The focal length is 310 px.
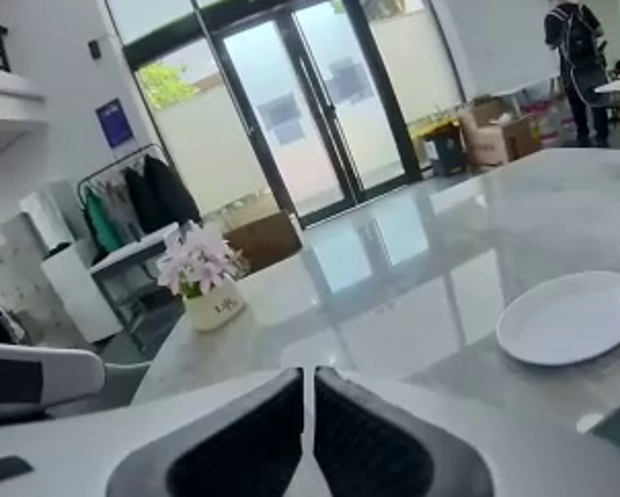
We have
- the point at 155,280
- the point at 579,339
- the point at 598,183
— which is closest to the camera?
the point at 579,339

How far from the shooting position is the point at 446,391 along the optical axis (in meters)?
0.28

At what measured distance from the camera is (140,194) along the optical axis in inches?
102.56

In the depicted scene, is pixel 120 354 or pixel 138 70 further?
pixel 138 70

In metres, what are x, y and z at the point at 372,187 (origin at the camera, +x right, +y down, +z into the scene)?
(0.723, -0.692, 3.470)

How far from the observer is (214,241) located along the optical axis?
0.60 m

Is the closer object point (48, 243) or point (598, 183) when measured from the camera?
point (598, 183)

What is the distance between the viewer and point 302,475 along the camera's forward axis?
0.853ft

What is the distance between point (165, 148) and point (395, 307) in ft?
10.83

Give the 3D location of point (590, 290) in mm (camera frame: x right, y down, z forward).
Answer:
(330, 57, 292)

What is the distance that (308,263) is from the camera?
2.408 ft

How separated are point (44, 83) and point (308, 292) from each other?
378.1cm

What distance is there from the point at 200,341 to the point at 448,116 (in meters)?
3.74

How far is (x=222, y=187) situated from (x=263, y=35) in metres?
1.73

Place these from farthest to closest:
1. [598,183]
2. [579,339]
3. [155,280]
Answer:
[155,280] → [598,183] → [579,339]

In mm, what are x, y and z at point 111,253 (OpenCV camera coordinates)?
(-1760, 71, 2497)

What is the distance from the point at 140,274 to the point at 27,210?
1.61m

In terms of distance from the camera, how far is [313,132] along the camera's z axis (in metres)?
3.23

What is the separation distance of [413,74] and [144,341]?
12.736 feet

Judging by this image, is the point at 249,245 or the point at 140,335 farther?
the point at 249,245

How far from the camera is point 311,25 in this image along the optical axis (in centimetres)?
287.0

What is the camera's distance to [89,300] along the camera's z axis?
276.2cm

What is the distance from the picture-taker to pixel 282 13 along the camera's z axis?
2781 millimetres
